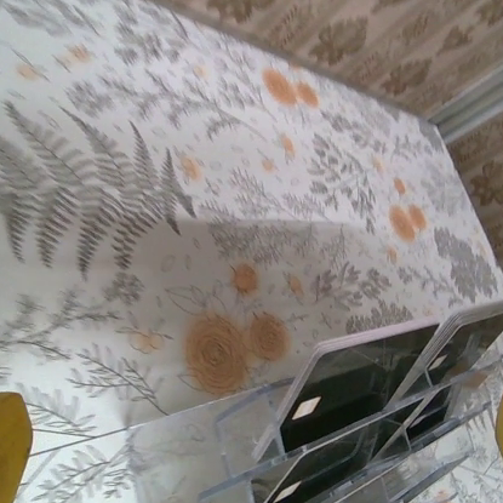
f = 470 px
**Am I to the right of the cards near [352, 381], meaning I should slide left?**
no

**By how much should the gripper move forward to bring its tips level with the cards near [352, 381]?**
approx. 6.7 cm

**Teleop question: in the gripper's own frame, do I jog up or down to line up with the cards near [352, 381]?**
down

